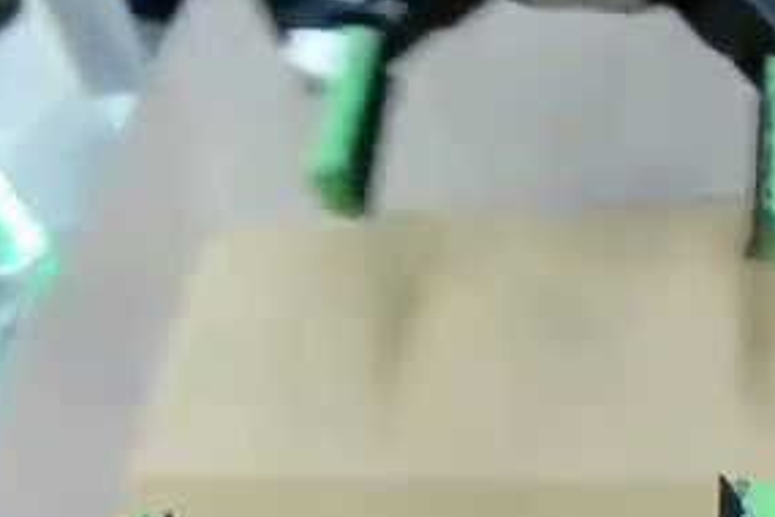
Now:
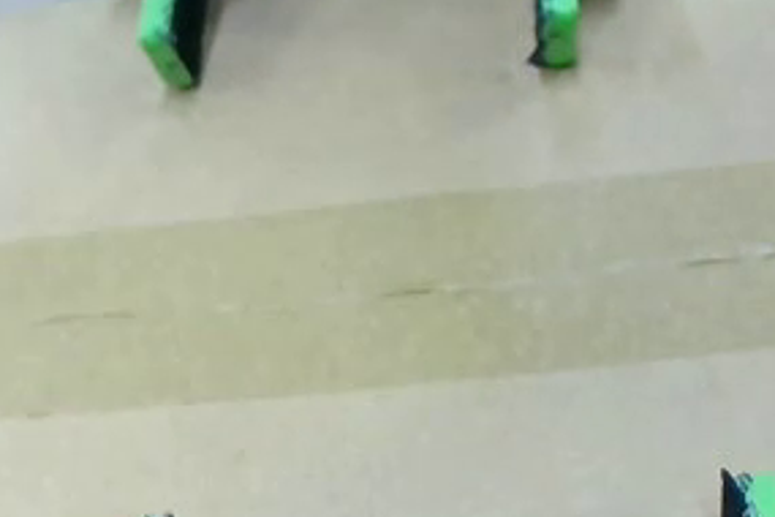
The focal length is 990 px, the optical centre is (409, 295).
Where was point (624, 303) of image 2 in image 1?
out of view
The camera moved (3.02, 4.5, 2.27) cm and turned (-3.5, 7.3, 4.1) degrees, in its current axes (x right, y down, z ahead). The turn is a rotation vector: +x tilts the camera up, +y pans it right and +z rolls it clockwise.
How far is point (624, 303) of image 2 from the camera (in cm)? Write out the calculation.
Match in image 1: out of view, so can't triangulate
Depth by eye ≈ 18.5 cm
